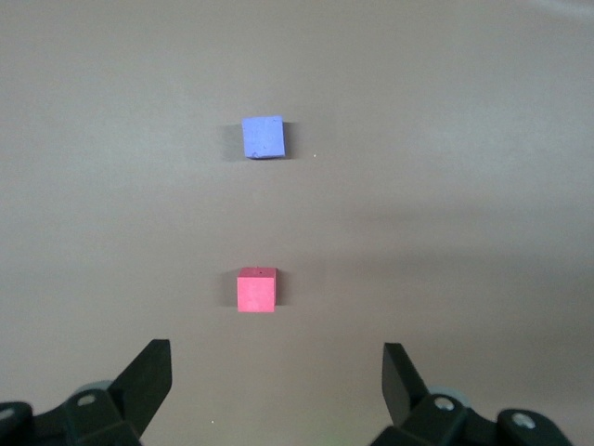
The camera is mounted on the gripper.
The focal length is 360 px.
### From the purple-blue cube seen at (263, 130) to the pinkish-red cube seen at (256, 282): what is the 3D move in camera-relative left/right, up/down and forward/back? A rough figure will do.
Left by 1 centimetre, down by 24 centimetres and forward by 4 centimetres.

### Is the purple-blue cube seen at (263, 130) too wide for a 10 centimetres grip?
Nope.

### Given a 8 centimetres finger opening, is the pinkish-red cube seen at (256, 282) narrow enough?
Yep.

